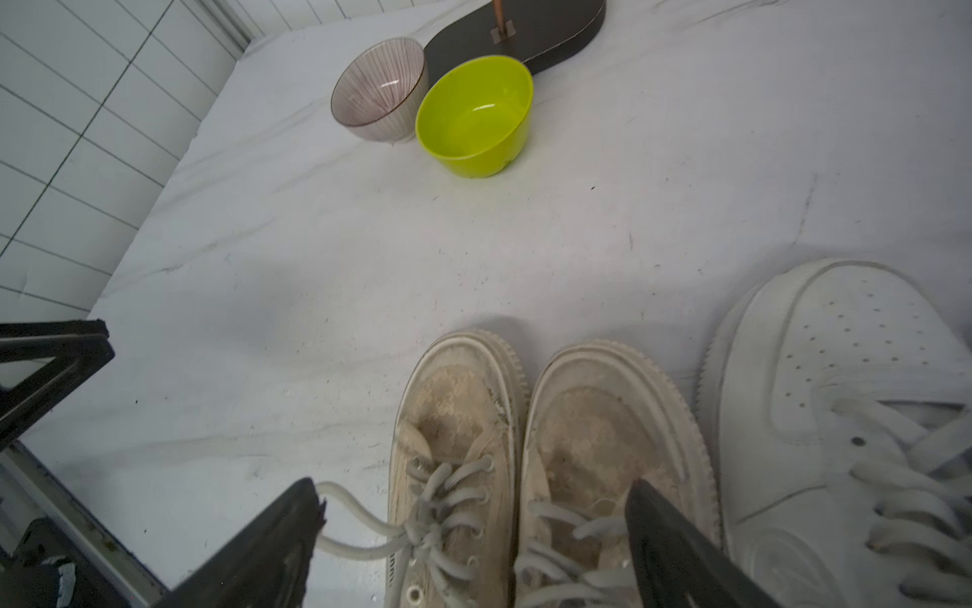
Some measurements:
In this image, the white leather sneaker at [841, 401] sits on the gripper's right.
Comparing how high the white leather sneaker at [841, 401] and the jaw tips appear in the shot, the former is higher.
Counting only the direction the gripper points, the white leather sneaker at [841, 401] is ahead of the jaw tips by 2.1 in.
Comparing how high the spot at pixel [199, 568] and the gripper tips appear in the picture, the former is lower.
